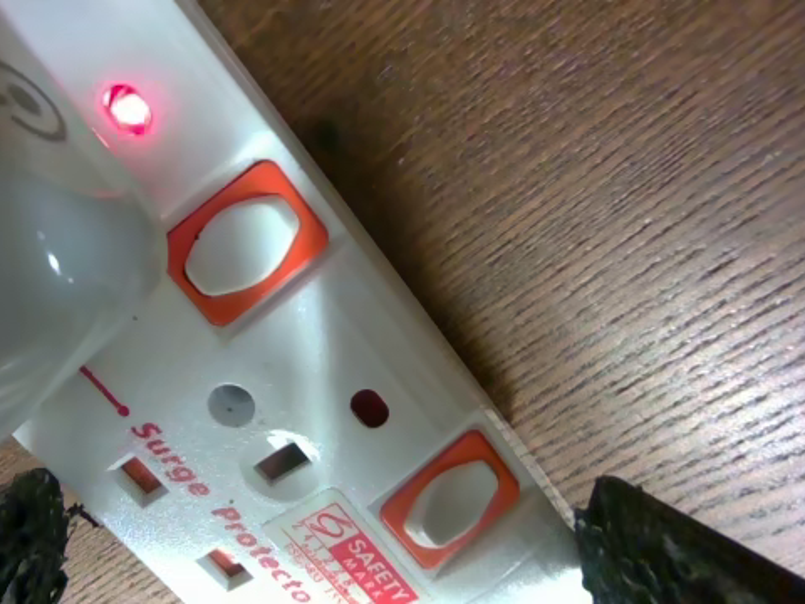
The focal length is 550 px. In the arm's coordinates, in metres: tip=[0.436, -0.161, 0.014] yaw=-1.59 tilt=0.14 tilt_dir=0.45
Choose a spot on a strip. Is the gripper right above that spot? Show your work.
Strip: at (299, 437)
Where the gripper would land: (326, 500)
Error right in the picture ~ -0.004 m
Error up in the picture ~ 0.015 m
Picture right, in the arm's axes = (cos(yaw), sin(yaw)) = (cos(-1.59), sin(-1.59)) = (-0.019, -1.000)
Picture up, in the arm's axes = (-sin(yaw), cos(yaw)) = (1.000, -0.019)
Move = error right * picture right + error up * picture up = -0.004 * (-0.019, -1.000) + 0.015 * (1.000, -0.019) = (0.015, 0.004) m
Target = tip + move = (0.436, -0.161) + (0.015, 0.004) = (0.451, -0.157) m
Length of the move = sqrt(0.015**2 + 0.004**2) = 0.016 m
Lined up (within 0.02 m)? 0.016 < 0.02, so yes
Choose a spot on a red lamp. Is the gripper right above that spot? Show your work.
Red lamp: at (126, 109)
Where the gripper would land: (326, 500)
Error right in the picture ~ -0.026 m
Error up in the picture ~ 0.064 m
Picture right, in the arm's axes = (cos(yaw), sin(yaw)) = (cos(-1.59), sin(-1.59)) = (-0.019, -1.000)
Picture up, in the arm's axes = (-sin(yaw), cos(yaw)) = (1.000, -0.019)
Move = error right * picture right + error up * picture up = -0.026 * (-0.019, -1.000) + 0.064 * (1.000, -0.019) = (0.064, 0.025) m
Target = tip + move = (0.436, -0.161) + (0.064, 0.025) = (0.500, -0.136) m
Length of the move = sqrt(0.064**2 + 0.025**2) = 0.069 m
Lined up (within 0.02 m)? 0.069 >= 0.02, so no
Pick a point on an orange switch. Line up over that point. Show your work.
Orange switch: at (245, 245)
Where the gripper would land: (326, 500)
Error right in the picture ~ -0.011 m
Error up in the picture ~ 0.046 m
Picture right, in the arm's axes = (cos(yaw), sin(yaw)) = (cos(-1.59), sin(-1.59)) = (-0.019, -1.000)
Picture up, in the arm's axes = (-sin(yaw), cos(yaw)) = (1.000, -0.019)
Move = error right * picture right + error up * picture up = -0.011 * (-0.019, -1.000) + 0.046 * (1.000, -0.019) = (0.046, 0.010) m
Target = tip + move = (0.436, -0.161) + (0.046, 0.010) = (0.482, -0.151) m
Length of the move = sqrt(0.046**2 + 0.010**2) = 0.047 m
Already lined up (within 0.02 m)? 0.047 >= 0.02, so no
